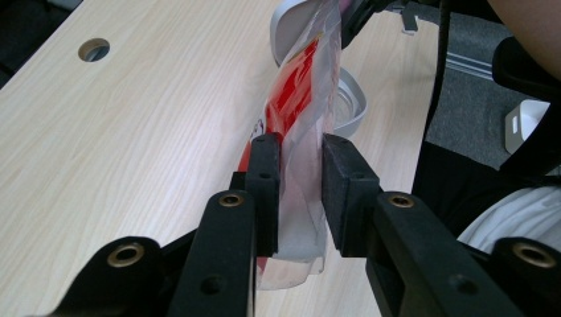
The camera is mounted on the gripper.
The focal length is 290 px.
Operator: Distance of the surface at (402,31) from the lens? I need it in cm. Return JSON.
Robot: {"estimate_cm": 46.6}
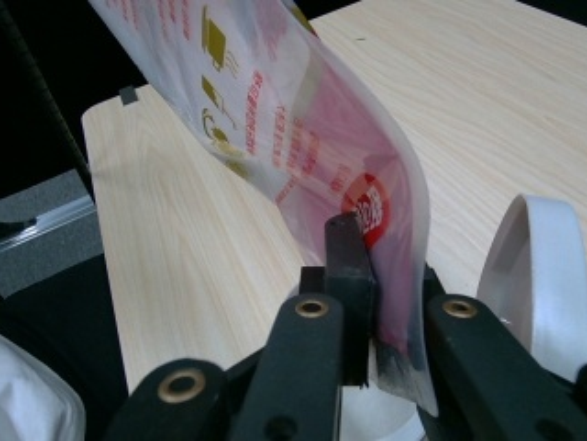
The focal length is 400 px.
Operator: Distance of the surface at (48,182) from the lens? I need it in cm. Return JSON.
Robot: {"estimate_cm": 149.9}
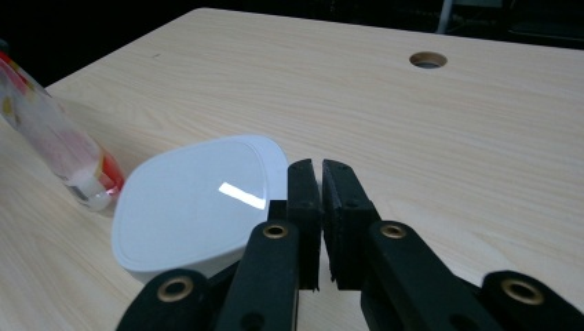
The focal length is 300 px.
Operator: Distance of the surface at (386,21) from the lens? I need it in cm. Return JSON.
Robot: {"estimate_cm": 178.0}
